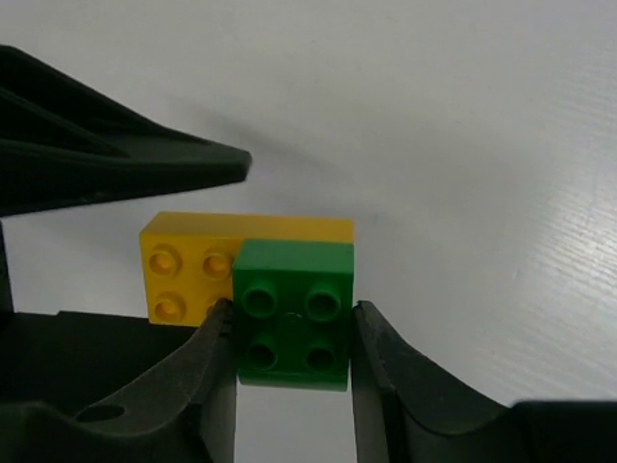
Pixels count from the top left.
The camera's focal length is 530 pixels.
Depth estimate for the point at (116, 286), please. about 35.9 centimetres
how much behind the point at (195, 159) is the point at (181, 22) about 20.5 centimetres
Is the point at (128, 283) less than 70 centimetres from the camera? True or false? true
Judge whether the point at (447, 240) lies more than 70 centimetres away from the camera. True or false? false
Distance of the point at (81, 14) relative to the point at (447, 240)? about 28.8 centimetres
distance from the point at (195, 159) to the point at (341, 146)? about 18.1 centimetres
